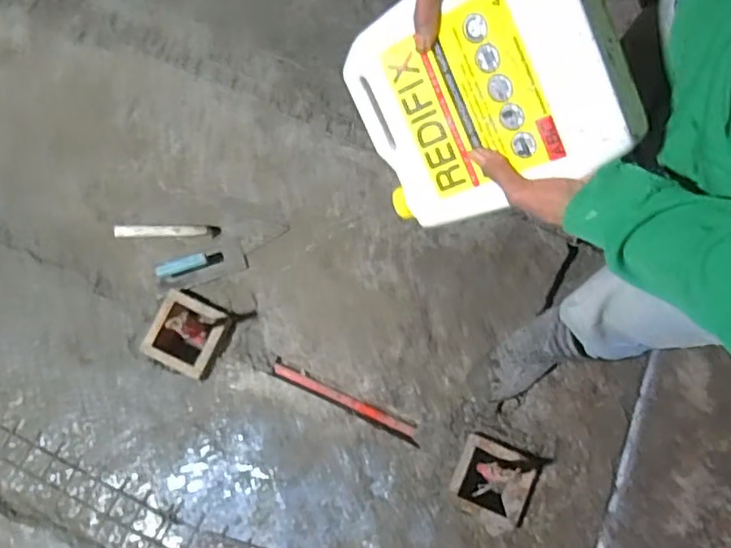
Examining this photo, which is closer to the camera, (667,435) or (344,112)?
(667,435)

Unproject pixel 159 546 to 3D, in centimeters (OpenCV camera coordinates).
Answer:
(-43.3, 57.3, 127.0)

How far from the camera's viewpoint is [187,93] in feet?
5.090

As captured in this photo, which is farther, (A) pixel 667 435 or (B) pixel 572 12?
(A) pixel 667 435

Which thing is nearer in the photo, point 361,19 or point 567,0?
point 567,0

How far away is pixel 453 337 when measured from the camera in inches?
54.92

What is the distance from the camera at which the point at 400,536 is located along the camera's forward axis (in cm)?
128.3

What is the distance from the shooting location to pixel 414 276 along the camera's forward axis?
56.23 inches

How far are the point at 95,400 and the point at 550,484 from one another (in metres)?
1.028

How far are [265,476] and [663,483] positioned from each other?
0.864 meters

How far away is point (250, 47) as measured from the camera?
156.3 cm

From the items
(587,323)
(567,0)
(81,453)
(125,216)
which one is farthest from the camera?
(125,216)

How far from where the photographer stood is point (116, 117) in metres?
1.553

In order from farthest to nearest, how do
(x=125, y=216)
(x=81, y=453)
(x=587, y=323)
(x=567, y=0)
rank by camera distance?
(x=125, y=216) > (x=81, y=453) > (x=587, y=323) > (x=567, y=0)

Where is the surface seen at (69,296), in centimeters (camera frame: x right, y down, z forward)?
(-70.5, 5.3, 144.2)

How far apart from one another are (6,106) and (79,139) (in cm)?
20.1

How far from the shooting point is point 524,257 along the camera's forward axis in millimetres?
1469

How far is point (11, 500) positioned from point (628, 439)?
1.344m

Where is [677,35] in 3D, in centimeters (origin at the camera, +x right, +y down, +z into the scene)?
(30.3, -23.2, 58.8)

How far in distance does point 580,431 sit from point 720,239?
101.5 cm

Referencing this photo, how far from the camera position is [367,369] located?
54.42 inches

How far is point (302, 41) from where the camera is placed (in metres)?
1.559

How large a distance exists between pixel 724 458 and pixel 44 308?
5.178 feet
